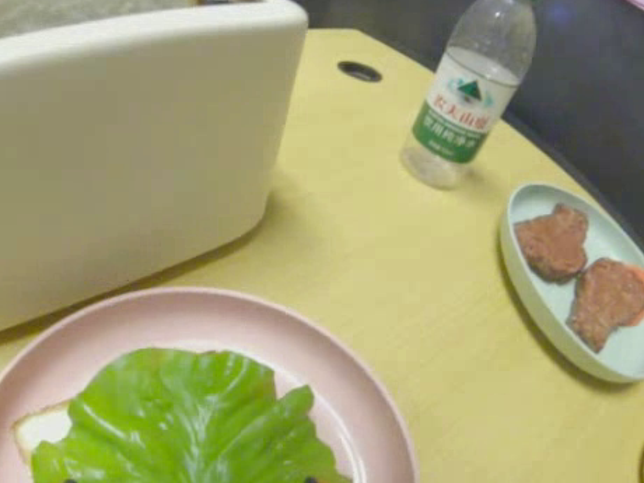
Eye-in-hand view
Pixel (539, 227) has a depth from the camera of 37 cm.
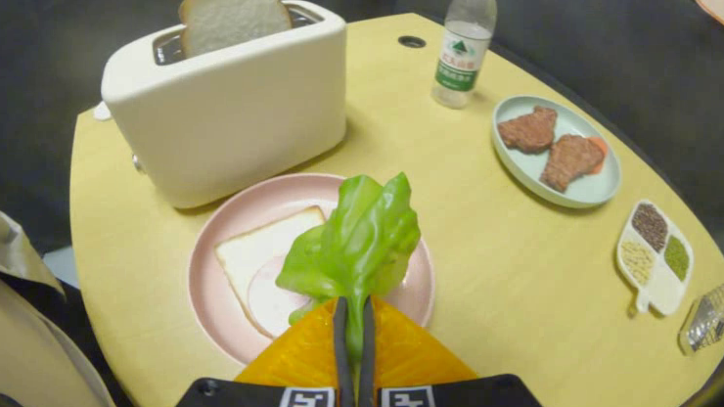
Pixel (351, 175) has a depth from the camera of 35 cm.
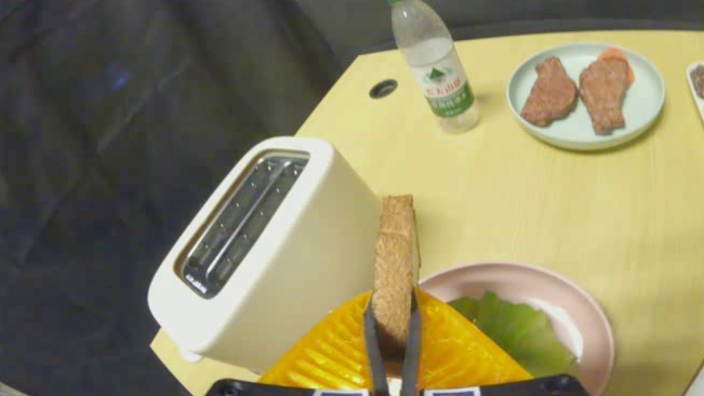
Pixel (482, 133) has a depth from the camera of 43 cm.
